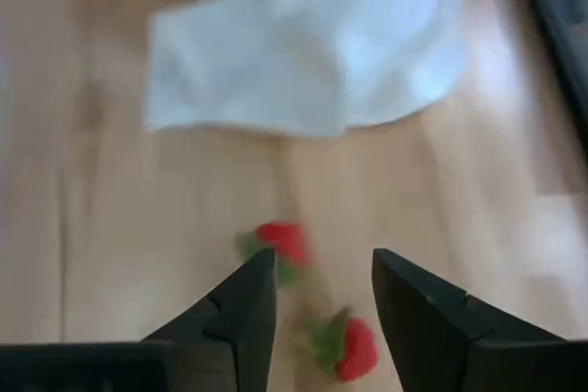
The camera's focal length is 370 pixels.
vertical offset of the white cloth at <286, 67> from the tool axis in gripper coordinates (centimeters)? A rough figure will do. For the arm to point straight at the white cloth at <286, 67>, its up/down shift in the gripper's own frame is 5 centimeters up.
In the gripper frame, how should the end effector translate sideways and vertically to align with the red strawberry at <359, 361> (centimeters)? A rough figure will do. The gripper should go 2 centimeters right and 8 centimeters down.
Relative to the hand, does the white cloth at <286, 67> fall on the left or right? From what I can see, left.
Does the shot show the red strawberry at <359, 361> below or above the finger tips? The red strawberry at <359, 361> appears below the finger tips in the shot.
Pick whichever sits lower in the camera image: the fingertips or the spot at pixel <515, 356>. The spot at pixel <515, 356> is lower in the camera image.
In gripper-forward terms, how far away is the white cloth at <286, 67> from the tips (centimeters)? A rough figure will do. 13 centimeters along the approach axis.
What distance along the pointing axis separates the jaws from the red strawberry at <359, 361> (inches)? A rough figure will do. Still 2 inches.
